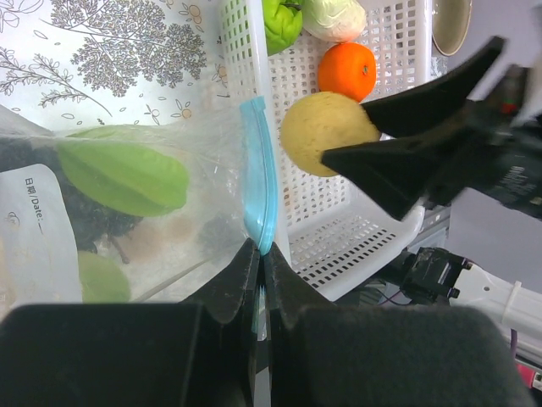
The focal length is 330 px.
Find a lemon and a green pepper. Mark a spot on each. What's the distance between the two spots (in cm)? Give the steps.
Lemon: pixel (324, 120), depth ≈ 26.7 cm
Green pepper: pixel (283, 19), depth ≈ 28.7 cm
Difference across the image ≈ 9.9 cm
Depth difference = 28.7 - 26.7 = 2.0 cm
Total distance = sqrt(difference across the image^2 + depth difference^2) = sqrt(9.9^2 + 2.0^2) = 10.1 cm
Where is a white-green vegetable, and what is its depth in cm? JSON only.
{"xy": [332, 20], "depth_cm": 33.2}
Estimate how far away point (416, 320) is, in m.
0.03
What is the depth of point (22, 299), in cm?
22.1
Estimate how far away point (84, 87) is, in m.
0.27
